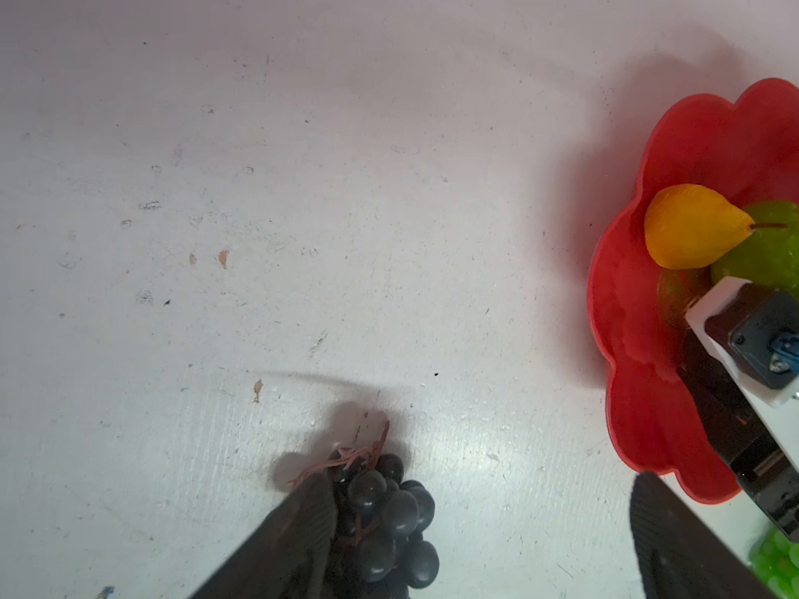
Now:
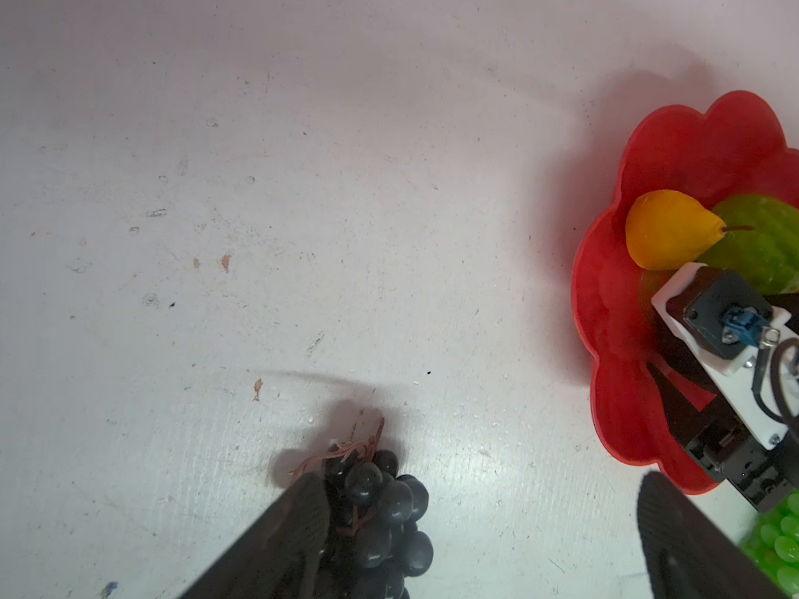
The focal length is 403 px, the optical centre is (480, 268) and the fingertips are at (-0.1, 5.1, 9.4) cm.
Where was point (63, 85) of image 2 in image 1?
[48, 68]
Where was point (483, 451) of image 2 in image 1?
[491, 455]
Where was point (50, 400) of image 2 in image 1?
[41, 401]
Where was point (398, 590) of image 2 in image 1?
out of view
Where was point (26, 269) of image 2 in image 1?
[12, 264]
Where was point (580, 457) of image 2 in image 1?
[591, 461]
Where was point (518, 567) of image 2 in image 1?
[525, 572]
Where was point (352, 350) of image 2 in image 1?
[356, 350]
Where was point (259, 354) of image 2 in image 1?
[258, 355]
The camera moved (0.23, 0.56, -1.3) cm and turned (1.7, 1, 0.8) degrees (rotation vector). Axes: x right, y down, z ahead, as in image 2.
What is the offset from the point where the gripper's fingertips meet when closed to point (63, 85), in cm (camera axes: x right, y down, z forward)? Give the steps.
Match in image 1: (48, 68)
Lens distortion: small
Corrected for the turn = (48, 68) rotated by (-1.7, -1, -0.8) degrees = (36, 85)
Disparity in x = 36 − 63 = -27 px
Pixels from centre = 36 − 480 = -444 px
Depth = (focal length × move right − pixels from centre × move ahead) / disparity = (403 × 0.23 − (-444) × (-1.3)) / (-27) = (92.69 − 577.2) / (-27) = -484.51 / (-27) = 17.9 cm
Right of the camera ≈ -18.6 cm
Down from the camera ≈ -7.6 cm
Offset = (right, down, depth) − fingertips = (-18.6, -7.6, 17.9) − (-0.1, 5.1, 9.4) = (-18.5, -12.7, 8.5) cm
Would the fingertips close on that exact spot? no
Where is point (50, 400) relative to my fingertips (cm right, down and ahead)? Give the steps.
Match in image 1: (41, 401)
Lens distortion: small
Corrected for the turn = (41, 401) rotated by (-1.7, -1, -0.8) degrees = (23, 424)
Disparity in x = 23 − 50 = -27 px
Pixels from centre = 23 − 480 = -457 px
Depth = (focal length × move right − pixels from centre × move ahead) / disparity = (403 × 0.23 − (-457) × (-1.3)) / (-27) = (92.69 − 594.1) / (-27) = -501.41 / (-27) = 18.6 cm
Right of the camera ≈ -19.9 cm
Down from the camera ≈ 5.7 cm
Offset = (right, down, depth) − fingertips = (-19.9, 5.7, 18.6) − (-0.1, 5.1, 9.4) = (-19.8, 0.6, 9.2) cm
Would the fingertips close on that exact spot? no
